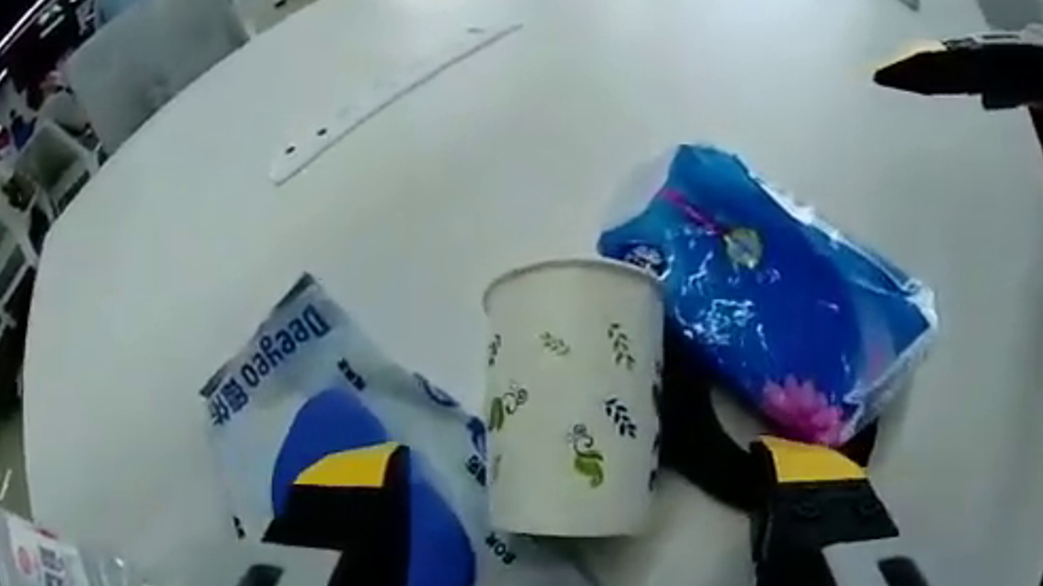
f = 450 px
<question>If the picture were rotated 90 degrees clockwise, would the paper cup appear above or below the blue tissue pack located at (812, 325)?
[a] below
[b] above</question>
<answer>b</answer>
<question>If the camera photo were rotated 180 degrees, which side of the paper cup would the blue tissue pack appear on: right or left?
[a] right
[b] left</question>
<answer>b</answer>
